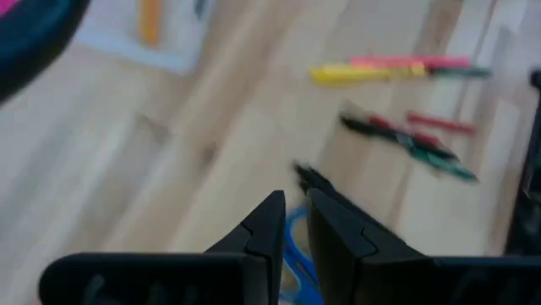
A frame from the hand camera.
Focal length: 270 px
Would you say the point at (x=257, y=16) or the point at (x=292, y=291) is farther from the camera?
the point at (x=257, y=16)
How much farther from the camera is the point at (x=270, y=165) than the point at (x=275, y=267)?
192 millimetres
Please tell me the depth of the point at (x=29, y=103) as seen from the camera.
225 millimetres
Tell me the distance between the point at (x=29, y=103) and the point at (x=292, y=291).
273 millimetres
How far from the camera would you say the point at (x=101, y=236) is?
220 millimetres
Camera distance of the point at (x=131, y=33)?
252 millimetres
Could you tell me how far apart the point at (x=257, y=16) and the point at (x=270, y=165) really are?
157 millimetres
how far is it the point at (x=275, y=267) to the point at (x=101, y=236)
210 millimetres
